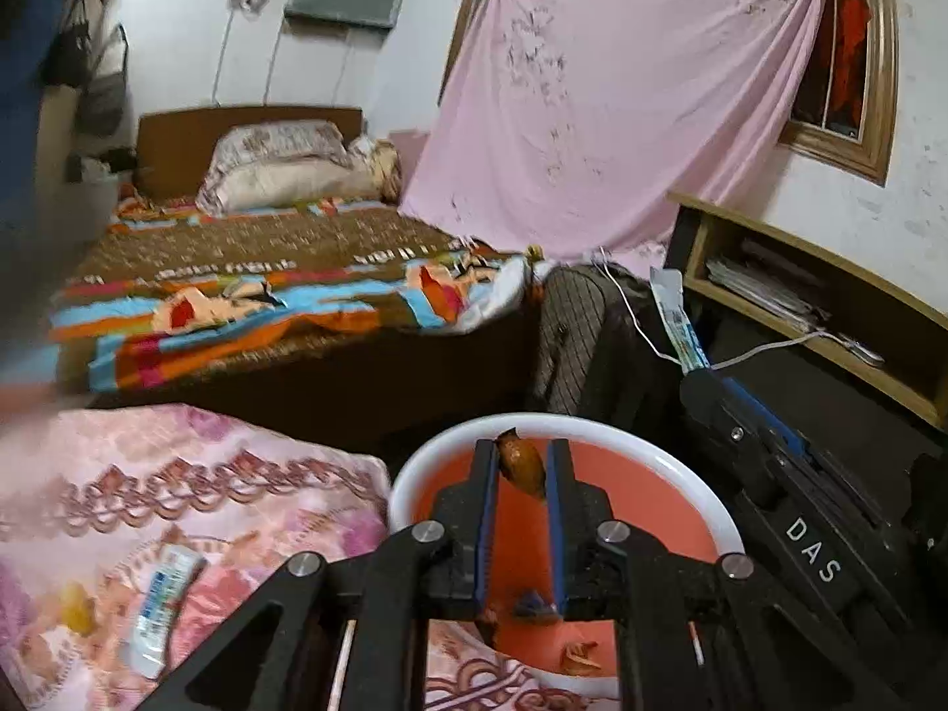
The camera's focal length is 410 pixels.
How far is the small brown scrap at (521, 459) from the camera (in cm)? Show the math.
Real span ≈ 1.9 cm
Opposite edges: (517, 435), (527, 494)
Span in pixels = sqrt((527 - 517)^2 + (494 - 435)^2) = 60 px
Depth = focal length * real span / span in pixels = 410 * 1.9 / 60 = 13.0 cm
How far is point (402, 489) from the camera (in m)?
0.268
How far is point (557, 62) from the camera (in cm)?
112.0
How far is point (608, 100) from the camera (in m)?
1.024
